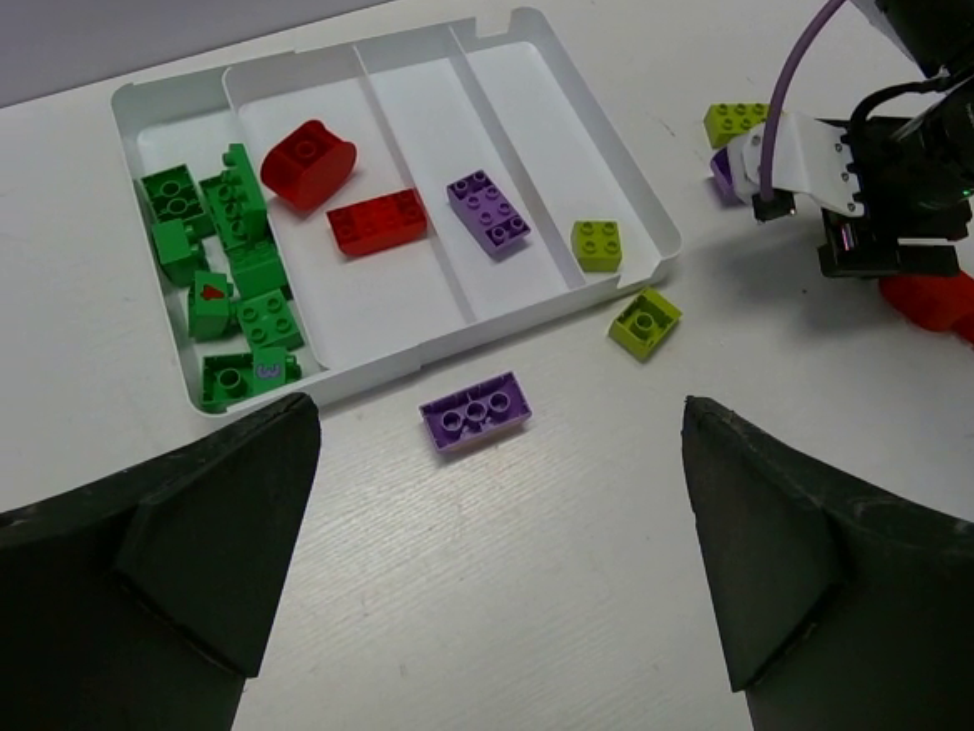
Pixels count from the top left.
### Which is closer to the fingertips of the gripper in this image, the tray near [439, 104] or the small yellow-green square plastic brick near [651, 317]?
small yellow-green square plastic brick

### Out of reach or not: with a 40 cm straight-line reach from the fingertips, is the purple plastic brick near [464, 418] out of reach? Write 1 for yes and 0 for no.
0

